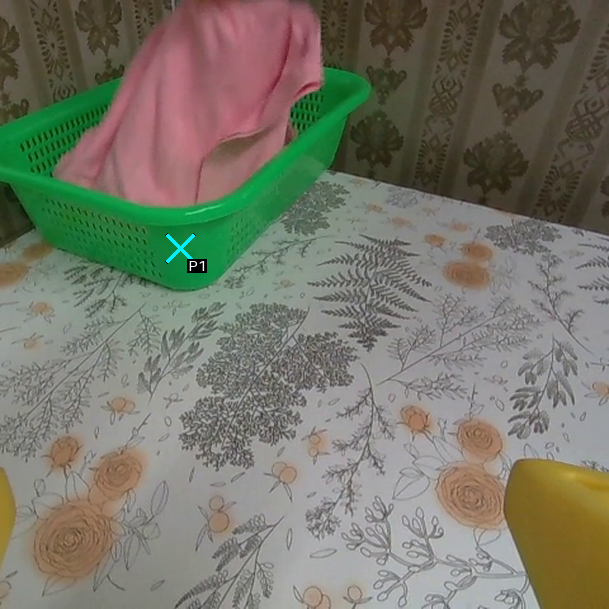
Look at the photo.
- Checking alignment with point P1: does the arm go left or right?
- left
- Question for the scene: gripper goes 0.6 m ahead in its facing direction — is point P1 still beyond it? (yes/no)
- no
